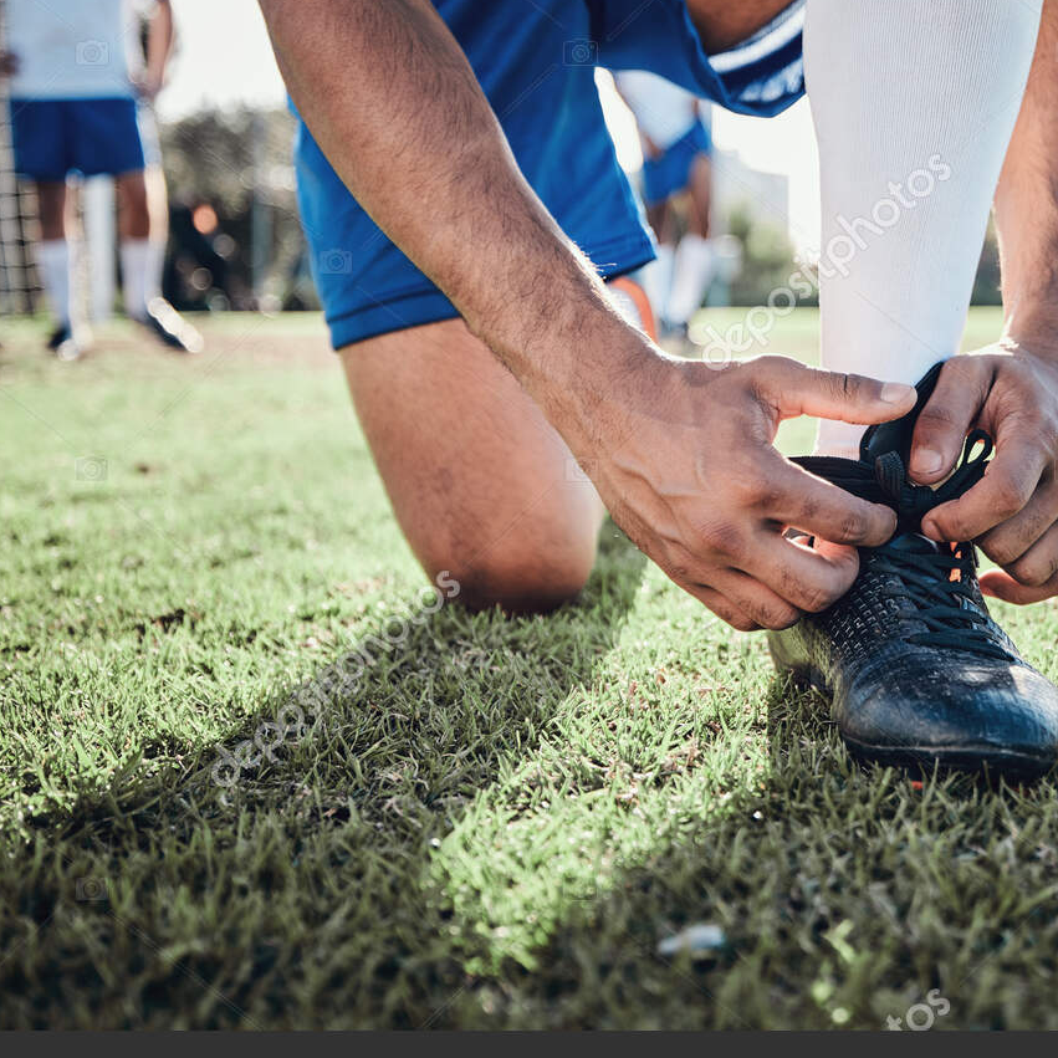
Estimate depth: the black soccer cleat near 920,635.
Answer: 28.7 inches
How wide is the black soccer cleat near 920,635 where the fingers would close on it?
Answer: 4.4 inches
